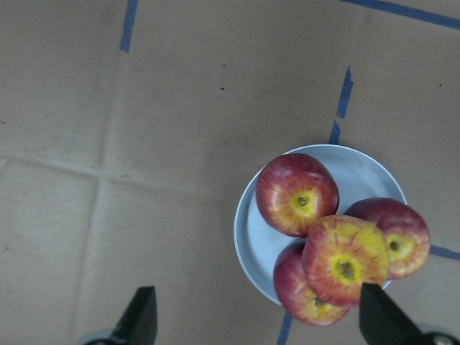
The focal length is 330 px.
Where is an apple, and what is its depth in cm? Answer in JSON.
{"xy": [296, 190], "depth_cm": 29.0}
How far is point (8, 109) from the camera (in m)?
0.355
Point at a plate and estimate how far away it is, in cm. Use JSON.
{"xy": [361, 179], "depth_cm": 35.5}
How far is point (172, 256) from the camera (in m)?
0.371
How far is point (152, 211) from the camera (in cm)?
36.6
